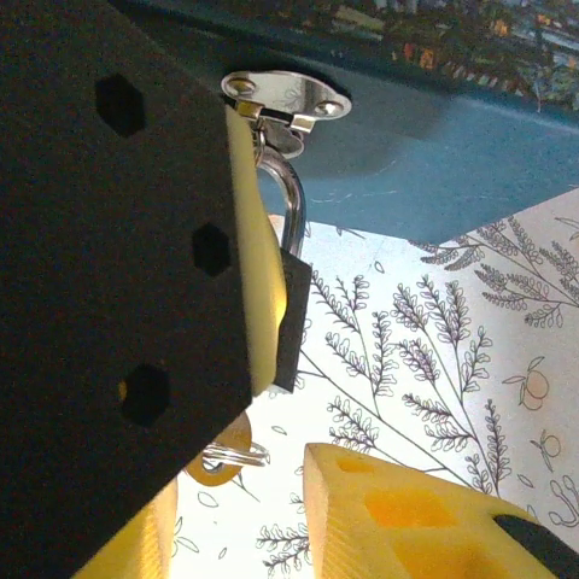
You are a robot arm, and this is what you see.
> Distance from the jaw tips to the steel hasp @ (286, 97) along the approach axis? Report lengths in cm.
Around 1.7 centimeters to go.
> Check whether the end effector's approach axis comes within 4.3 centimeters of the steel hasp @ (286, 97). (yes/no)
No.
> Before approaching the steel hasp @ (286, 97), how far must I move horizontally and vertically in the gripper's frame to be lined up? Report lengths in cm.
It's 0.8 centimeters right and 6.8 centimeters up in the gripper's frame.
